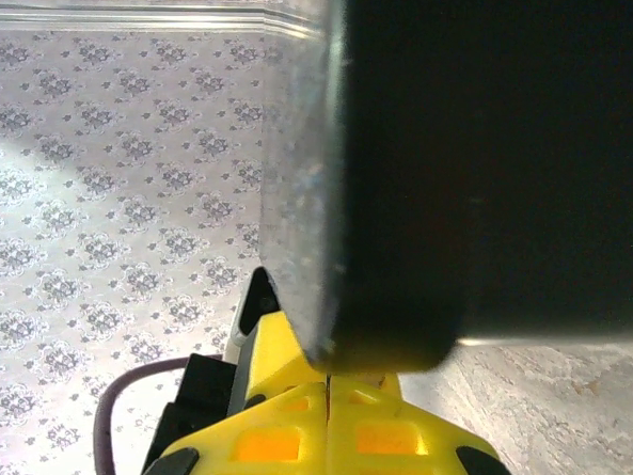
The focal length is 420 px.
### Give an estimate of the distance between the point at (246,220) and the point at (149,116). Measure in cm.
approx 24.8cm

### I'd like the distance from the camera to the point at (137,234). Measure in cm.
About 70.4cm.

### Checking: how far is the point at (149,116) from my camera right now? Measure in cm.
Roughly 73.6cm from the viewpoint.

